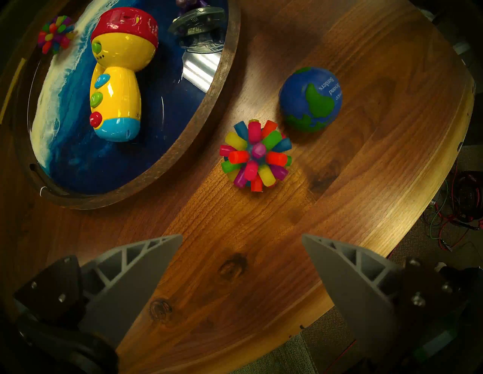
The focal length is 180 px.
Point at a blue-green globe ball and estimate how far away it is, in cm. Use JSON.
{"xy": [311, 94], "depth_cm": 15.4}
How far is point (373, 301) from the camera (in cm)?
5.5
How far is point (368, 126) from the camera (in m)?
0.210
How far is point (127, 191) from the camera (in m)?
0.197
